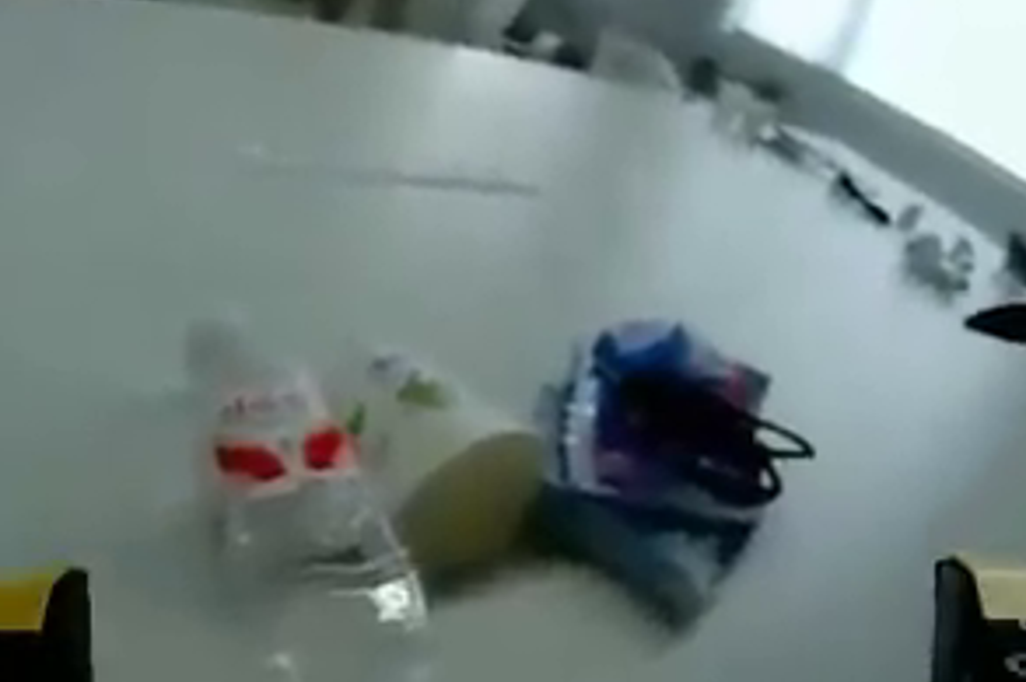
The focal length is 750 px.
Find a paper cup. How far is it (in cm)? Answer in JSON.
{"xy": [453, 466], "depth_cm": 25.3}
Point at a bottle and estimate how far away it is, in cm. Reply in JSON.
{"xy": [320, 571], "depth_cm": 21.5}
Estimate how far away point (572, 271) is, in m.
0.577
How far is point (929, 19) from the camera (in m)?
2.249
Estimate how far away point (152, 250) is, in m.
0.409
